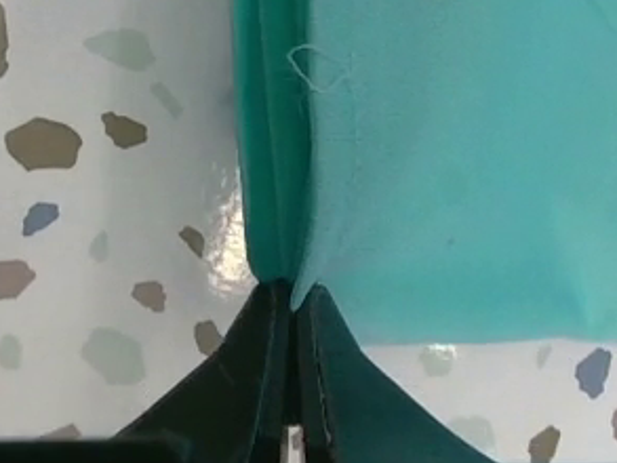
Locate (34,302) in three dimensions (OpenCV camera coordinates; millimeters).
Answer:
(-76, 19, 230)

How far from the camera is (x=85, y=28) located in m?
0.204

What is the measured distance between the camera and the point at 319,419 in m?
0.088

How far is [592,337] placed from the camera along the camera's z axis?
0.265 metres

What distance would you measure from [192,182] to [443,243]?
0.234 feet

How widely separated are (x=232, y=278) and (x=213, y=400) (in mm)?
146

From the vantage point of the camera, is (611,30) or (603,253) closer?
(611,30)

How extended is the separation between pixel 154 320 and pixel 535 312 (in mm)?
113

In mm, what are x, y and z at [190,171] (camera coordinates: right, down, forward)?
(-32, -16, 223)

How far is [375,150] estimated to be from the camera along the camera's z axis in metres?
0.217

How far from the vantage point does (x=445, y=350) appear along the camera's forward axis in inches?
10.25

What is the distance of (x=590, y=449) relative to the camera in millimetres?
287

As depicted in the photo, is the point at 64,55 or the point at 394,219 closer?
the point at 64,55

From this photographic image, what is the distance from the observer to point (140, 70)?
21.1cm

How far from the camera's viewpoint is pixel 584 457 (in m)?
0.287

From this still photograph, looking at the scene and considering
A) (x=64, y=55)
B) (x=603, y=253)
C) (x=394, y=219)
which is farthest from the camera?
(x=603, y=253)

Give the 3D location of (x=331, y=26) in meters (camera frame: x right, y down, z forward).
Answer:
(0.005, -0.049, 0.197)

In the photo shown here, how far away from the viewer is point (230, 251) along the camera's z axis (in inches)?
9.23

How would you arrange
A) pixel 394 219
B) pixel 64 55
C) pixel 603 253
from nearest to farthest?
pixel 64 55 < pixel 394 219 < pixel 603 253

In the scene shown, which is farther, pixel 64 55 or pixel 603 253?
pixel 603 253

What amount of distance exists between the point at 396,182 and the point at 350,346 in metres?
0.113

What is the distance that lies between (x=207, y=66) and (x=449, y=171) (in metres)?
0.070

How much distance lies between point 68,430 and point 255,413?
17.5cm
